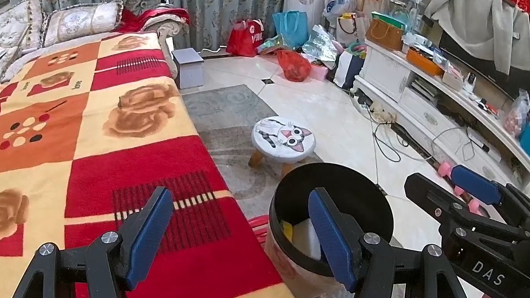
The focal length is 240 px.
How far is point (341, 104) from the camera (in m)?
1.575
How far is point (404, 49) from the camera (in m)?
1.234
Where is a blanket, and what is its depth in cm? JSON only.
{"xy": [49, 155], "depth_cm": 32.6}
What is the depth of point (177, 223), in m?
0.269
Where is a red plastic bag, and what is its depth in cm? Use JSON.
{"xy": [295, 67], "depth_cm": 177.3}
